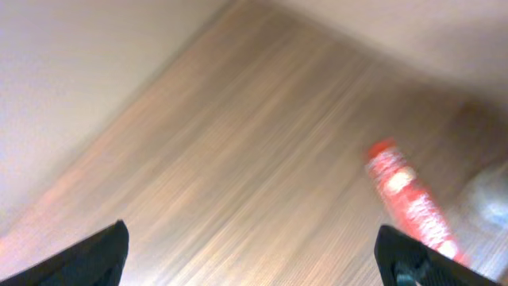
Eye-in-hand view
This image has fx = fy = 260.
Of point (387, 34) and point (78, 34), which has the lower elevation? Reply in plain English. It's point (387, 34).
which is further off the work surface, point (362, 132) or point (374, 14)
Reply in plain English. Point (374, 14) is higher.
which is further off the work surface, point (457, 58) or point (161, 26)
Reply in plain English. It's point (161, 26).
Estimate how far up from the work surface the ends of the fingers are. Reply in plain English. The drop is 22.4 centimetres.
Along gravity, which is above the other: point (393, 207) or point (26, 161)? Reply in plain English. It's point (26, 161).
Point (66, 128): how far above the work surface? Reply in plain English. It's 4.3 centimetres up.
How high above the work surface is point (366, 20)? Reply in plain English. Its height is 2.4 centimetres.
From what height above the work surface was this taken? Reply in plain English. It's 32.4 centimetres up.
